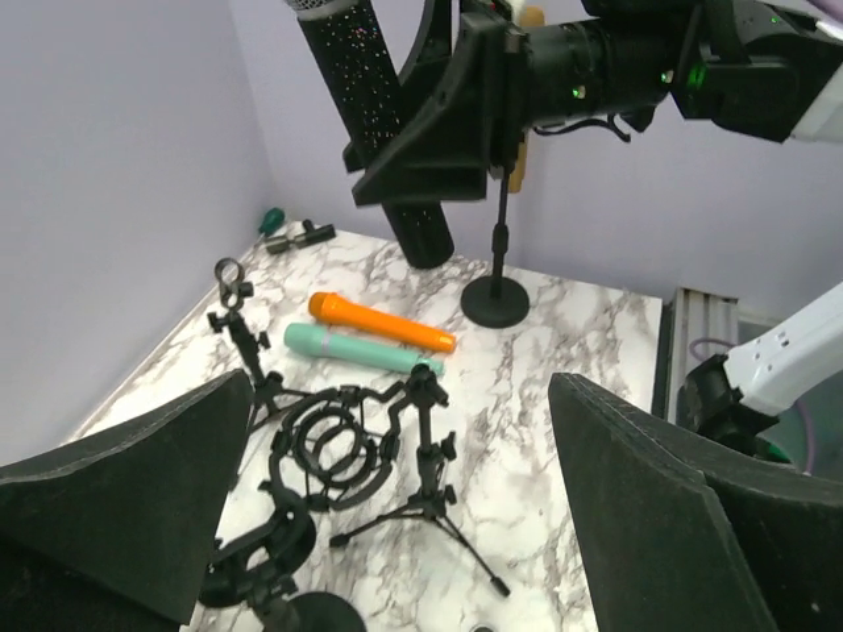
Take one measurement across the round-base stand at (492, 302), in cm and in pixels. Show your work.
True size ≈ 10.6 cm
Endpoints: (461, 302), (528, 302)
Size in the image = 528 - 461 = 67 px
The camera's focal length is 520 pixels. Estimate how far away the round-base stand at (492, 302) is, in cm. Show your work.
Distance from the camera = focal length × true size / size in the image = 520 × 10.6 / 67 = 82.3 cm
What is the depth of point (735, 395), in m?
0.518
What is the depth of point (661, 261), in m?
0.816
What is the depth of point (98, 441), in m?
0.093
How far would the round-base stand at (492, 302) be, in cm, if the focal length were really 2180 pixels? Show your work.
Distance from the camera = focal length × true size / size in the image = 2180 × 10.6 / 67 = 344.9 cm
